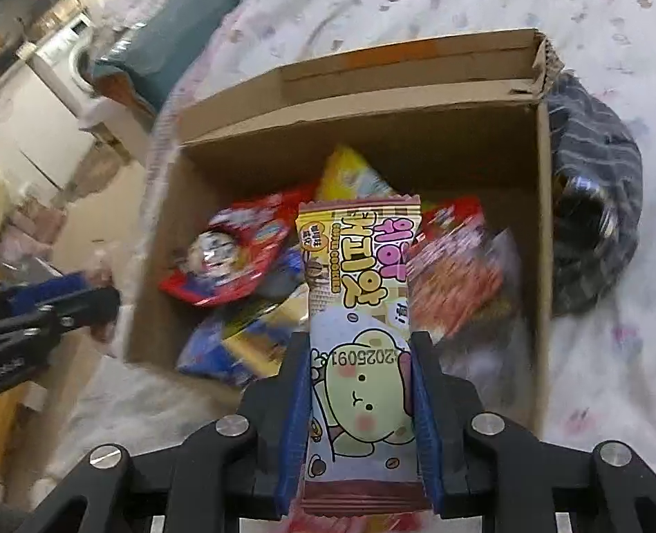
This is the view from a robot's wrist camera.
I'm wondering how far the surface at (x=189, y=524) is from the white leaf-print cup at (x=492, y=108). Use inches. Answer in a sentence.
I can't spot any white leaf-print cup.
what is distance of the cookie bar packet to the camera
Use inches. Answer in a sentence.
Along the camera's viewing axis, the cookie bar packet is 4.7 in out.
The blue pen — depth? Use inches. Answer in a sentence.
I can't answer that: there isn't a blue pen in the photo.
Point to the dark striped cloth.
(x=599, y=222)
